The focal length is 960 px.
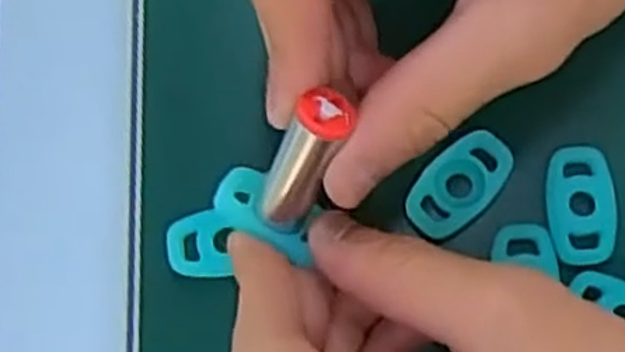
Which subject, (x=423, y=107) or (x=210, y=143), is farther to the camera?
(x=210, y=143)

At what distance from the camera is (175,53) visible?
0.40 metres

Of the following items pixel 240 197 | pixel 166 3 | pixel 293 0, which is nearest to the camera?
pixel 293 0

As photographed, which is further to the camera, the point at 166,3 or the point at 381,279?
the point at 166,3

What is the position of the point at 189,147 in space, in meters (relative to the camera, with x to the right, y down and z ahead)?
(-0.051, -0.012, 0.404)

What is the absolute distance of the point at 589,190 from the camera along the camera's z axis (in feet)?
0.84

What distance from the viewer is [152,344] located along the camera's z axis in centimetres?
36.0

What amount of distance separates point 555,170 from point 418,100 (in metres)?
0.06

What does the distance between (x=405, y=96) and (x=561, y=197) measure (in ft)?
0.22

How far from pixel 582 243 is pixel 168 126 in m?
0.20

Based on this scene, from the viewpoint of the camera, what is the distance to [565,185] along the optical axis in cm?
25.7

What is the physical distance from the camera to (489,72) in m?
0.21

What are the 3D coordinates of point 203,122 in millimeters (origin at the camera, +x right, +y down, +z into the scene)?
(-45, -22, 402)

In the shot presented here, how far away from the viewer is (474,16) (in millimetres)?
211

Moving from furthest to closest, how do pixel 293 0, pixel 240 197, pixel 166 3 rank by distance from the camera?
1. pixel 166 3
2. pixel 240 197
3. pixel 293 0

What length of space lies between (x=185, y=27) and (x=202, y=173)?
6.0 cm

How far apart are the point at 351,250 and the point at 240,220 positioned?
0.03 metres

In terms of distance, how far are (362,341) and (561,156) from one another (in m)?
0.07

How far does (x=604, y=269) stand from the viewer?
252 millimetres

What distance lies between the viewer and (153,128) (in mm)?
398

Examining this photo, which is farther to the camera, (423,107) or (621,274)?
(621,274)

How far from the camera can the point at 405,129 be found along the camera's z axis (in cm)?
21.6

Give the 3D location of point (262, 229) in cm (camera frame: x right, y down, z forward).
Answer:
(-1.2, 1.3, 23.7)
